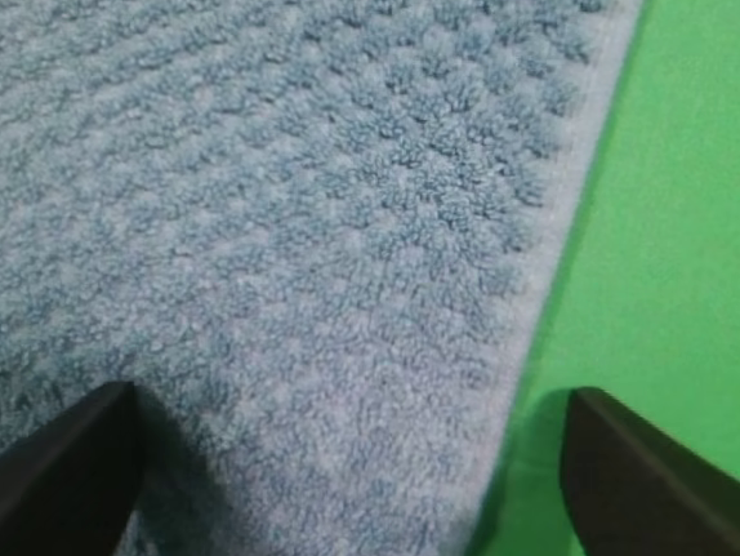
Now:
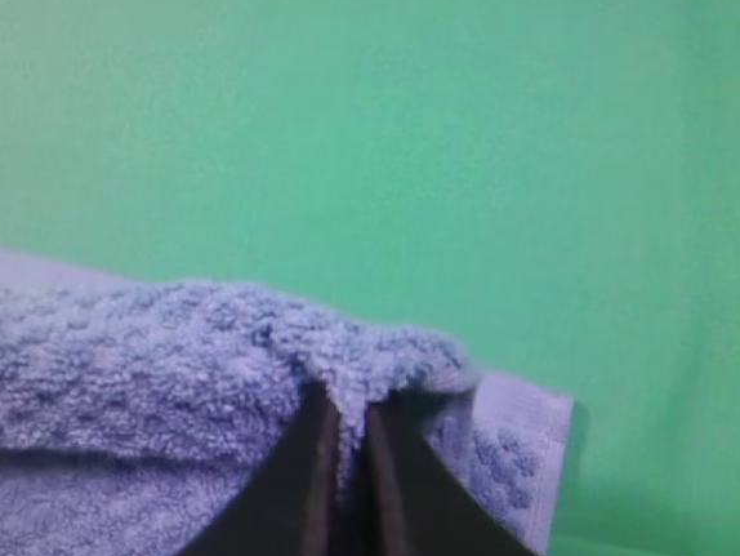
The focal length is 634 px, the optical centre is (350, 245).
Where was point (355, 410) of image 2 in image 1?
moved
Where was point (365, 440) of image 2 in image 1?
on the gripper
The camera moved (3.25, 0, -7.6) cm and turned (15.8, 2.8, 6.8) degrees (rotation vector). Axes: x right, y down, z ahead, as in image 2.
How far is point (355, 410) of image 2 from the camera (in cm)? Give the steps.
Match in image 1: it moved, so can't triangulate
Depth by eye ≈ 10.5 cm
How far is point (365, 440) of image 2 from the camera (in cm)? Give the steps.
Match in image 1: it moves with the camera, so can't triangulate
Depth by eye ≈ 9.8 cm
